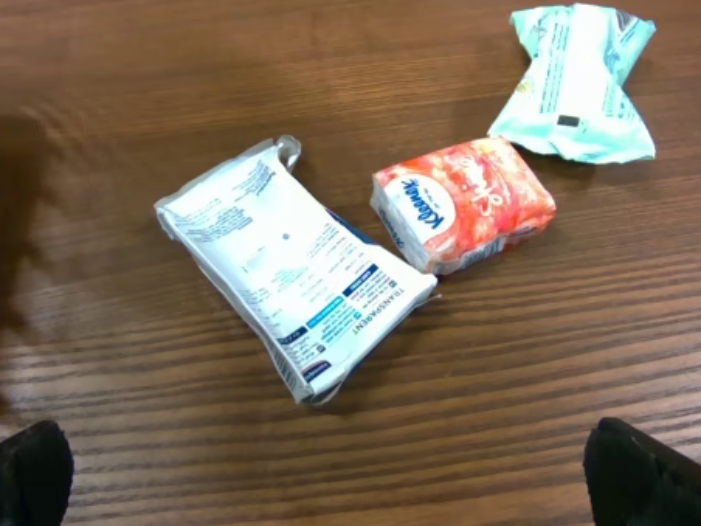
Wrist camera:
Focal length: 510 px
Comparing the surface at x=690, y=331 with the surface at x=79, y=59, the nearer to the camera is the surface at x=690, y=331.
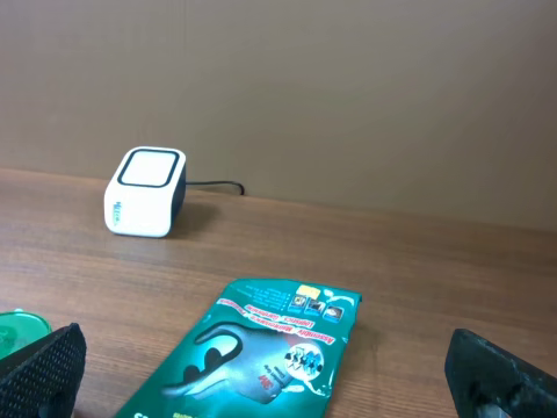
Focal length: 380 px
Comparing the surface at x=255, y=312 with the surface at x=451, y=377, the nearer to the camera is the surface at x=451, y=377.
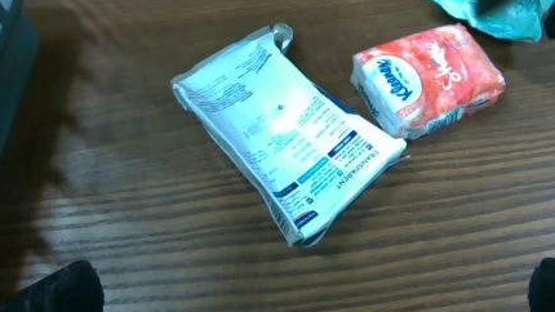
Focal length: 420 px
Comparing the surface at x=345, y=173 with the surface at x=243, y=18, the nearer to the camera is the surface at x=345, y=173.
